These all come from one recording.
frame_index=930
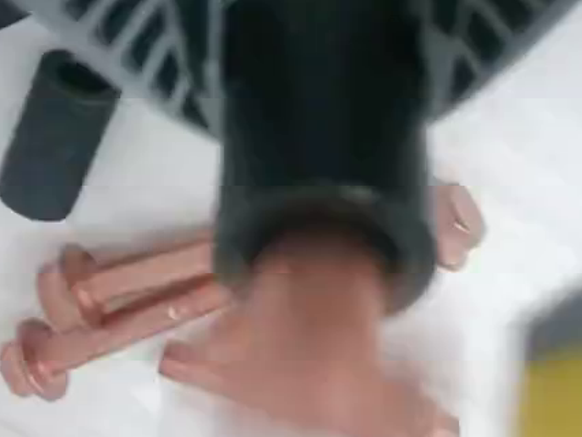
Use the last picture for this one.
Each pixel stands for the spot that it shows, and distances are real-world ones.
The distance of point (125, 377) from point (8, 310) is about 0.07 metres.
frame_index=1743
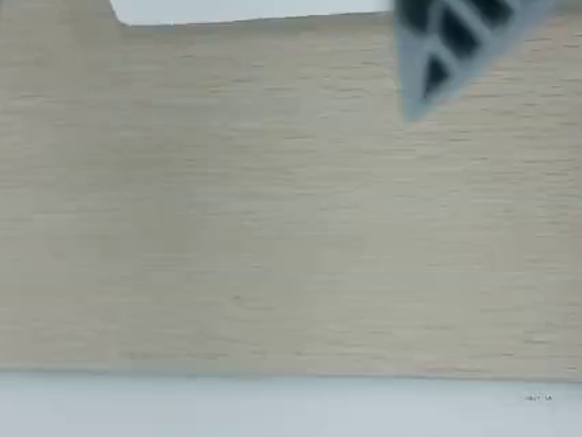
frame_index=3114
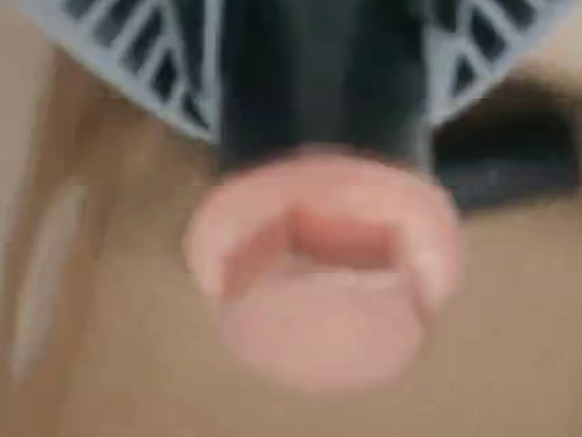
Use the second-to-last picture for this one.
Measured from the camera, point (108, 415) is 0.39 metres away.
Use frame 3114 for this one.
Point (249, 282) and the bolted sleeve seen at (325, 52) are 0.04 metres apart.
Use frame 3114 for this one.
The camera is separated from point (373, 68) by 0.11 metres.
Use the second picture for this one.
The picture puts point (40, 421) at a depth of 0.39 metres.
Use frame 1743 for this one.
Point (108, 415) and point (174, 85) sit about 0.21 metres from each other.
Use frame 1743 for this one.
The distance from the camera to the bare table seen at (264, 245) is 0.37 metres.
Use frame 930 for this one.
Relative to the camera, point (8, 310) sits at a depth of 0.29 metres.
